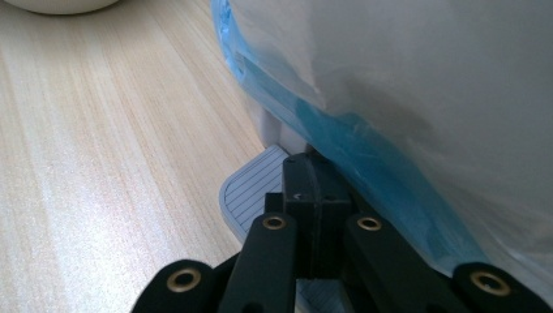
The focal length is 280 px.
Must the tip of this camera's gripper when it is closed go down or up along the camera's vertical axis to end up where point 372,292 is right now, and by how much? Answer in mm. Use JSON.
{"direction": "down", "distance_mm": 19}

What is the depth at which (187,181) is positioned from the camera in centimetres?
12.4

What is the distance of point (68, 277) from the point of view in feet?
0.329

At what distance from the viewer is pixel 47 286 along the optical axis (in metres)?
0.098

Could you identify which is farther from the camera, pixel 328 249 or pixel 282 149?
pixel 282 149

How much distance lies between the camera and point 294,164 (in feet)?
0.297

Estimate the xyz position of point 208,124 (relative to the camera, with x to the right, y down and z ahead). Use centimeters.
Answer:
(-3.4, -1.6, 14.1)

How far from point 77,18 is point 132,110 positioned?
0.087 m

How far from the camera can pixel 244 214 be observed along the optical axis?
0.108 m

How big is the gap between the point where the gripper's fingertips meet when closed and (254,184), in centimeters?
1.8

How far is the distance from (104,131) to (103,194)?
0.111ft

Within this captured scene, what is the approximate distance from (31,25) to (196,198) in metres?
0.155

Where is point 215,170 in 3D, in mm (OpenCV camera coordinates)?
(-27, 6, 128)

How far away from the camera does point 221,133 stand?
13.8 centimetres

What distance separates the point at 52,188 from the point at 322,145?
113 mm

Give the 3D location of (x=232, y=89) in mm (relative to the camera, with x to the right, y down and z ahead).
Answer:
(-24, -36, 155)

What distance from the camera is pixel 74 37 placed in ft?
0.545

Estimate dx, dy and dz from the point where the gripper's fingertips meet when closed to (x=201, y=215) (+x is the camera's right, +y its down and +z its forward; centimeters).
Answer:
(-3.9, 1.8, 0.4)

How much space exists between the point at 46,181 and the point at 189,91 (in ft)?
0.247

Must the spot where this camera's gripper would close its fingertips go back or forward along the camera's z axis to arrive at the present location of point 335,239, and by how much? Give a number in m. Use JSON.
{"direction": "back", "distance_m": 0.039}

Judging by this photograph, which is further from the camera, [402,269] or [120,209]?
[120,209]

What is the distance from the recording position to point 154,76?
0.508 feet

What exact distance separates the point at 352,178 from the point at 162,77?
0.123 metres

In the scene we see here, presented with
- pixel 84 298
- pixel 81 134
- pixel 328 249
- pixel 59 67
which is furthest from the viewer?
pixel 59 67

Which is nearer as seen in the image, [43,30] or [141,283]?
[141,283]

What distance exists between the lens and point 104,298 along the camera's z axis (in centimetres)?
9.8

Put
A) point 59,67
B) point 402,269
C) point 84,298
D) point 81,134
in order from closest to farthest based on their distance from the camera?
point 402,269, point 84,298, point 81,134, point 59,67
